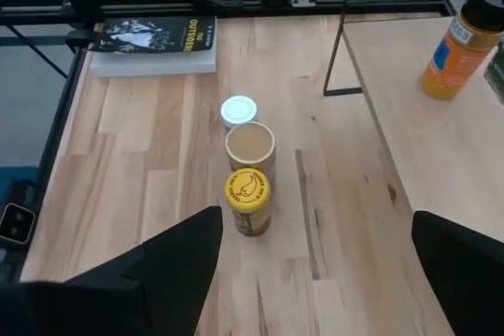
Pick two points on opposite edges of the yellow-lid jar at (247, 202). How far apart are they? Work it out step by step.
Actual size ≈ 4.2 cm
Edges: (228, 202), (268, 202)
Size in the image = 268 - 228 = 40 px
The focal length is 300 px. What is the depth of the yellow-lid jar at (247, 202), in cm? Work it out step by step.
Distance from the camera = focal length · actual size / size in the image = 300 · 4.2 / 40 = 31.5 cm
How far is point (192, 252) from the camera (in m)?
0.080
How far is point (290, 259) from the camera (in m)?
0.399
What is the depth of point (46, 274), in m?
0.378
